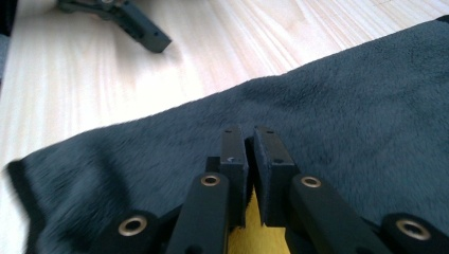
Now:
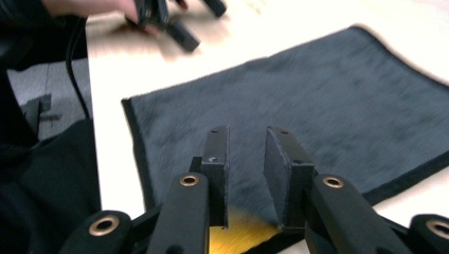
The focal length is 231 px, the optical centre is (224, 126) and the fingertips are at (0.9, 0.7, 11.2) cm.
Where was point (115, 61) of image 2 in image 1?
[48, 71]
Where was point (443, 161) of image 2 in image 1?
out of view
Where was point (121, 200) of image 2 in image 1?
out of view
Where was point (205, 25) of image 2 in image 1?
[190, 4]
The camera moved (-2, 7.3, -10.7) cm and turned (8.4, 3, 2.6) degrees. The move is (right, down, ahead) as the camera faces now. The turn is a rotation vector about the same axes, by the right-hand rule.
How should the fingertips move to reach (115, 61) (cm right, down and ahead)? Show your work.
Same point in image 1: (48, 71)
Lens distortion: small
With the camera's turn undone = (48, 71) rotated by (-8.4, -3, -2.6) degrees = (31, 113)
Parallax in x = 31 − 115 = -84 px
Pixels from centre = 31 − 224 = -193 px
Depth = (focal length × move right − pixels from centre × move ahead) / parallax = (231 × (-2) − (-193) × (-10.7)) / (-84) = (-462 − 2065.1) / (-84) = -2527.1 / (-84) = 30.1 cm
Right of the camera = (x − centre x) × depth / focal length = (115 − 224) × 30.1 / 231 = -14.2 cm
Down from the camera = (y − centre y) × depth / focal length = (61 − 126) × 30.1 / 231 = -8.5 cm
Offset = (right, down, depth) − fingertips = (-14.2, -8.5, 30.1) − (0.9, 0.7, 11.2) = (-15.1, -9.2, 18.9) cm
If I closed now, would that point be between the fingertips? no
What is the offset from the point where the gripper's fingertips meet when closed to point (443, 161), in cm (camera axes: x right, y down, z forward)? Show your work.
Same point in image 1: out of view, so can't triangulate
Depth by eye ≈ 18.2 cm
Right of the camera ≈ 17.4 cm
Down from the camera ≈ 2.8 cm
Offset = (right, down, depth) − fingertips = (17.4, 2.8, 18.2) − (0.9, 0.7, 11.2) = (16.5, 2.1, 7.0) cm
If I closed now, would that point be between the fingertips? no
